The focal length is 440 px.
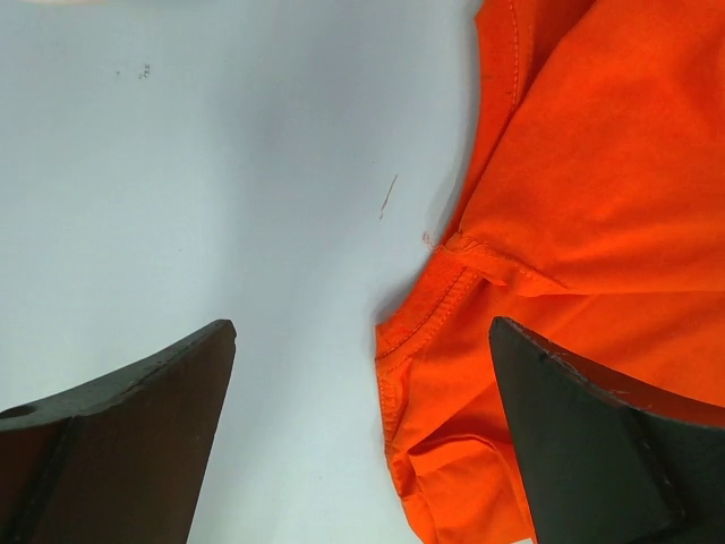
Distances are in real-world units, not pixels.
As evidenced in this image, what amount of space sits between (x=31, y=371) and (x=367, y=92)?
267 mm

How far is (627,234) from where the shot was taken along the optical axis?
0.732 ft

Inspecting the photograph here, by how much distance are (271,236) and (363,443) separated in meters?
0.147

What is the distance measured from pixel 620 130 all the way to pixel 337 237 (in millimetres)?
151

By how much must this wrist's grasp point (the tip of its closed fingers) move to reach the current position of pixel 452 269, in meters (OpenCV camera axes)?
(0.049, -0.021, 0.093)

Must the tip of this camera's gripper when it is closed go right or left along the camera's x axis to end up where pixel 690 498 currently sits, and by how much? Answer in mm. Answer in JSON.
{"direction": "right", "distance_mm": 47}

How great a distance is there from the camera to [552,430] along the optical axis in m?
0.102

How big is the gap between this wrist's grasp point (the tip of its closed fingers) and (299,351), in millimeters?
128

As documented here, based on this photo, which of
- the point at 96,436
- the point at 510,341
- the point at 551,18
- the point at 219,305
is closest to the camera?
the point at 96,436

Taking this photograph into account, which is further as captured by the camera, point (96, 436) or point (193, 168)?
point (193, 168)

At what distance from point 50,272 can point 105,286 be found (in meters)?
0.033

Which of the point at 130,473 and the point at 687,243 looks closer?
the point at 130,473

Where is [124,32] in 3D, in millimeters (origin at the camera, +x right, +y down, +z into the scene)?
(-119, -120, 215)

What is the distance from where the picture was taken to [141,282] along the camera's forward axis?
0.840 ft

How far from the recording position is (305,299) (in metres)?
0.257

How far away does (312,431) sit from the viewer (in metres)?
0.286

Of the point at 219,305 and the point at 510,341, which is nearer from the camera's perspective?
the point at 510,341

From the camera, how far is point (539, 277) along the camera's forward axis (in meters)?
0.224

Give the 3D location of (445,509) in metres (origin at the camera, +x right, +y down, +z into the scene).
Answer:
(0.051, 0.149, 0.280)

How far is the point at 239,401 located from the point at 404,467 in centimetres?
11.1

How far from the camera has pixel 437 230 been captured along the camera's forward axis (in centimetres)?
24.3

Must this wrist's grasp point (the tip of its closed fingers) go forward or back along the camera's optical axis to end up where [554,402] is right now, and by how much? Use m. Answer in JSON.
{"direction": "back", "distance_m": 0.049}

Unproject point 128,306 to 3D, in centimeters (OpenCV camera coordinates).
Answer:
(-14.1, 1.8, 26.1)

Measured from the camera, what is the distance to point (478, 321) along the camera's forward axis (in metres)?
0.241

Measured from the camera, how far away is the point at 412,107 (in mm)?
224

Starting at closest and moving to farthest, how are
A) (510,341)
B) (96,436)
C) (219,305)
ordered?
(96,436), (510,341), (219,305)

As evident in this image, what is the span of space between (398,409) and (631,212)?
16.6 cm
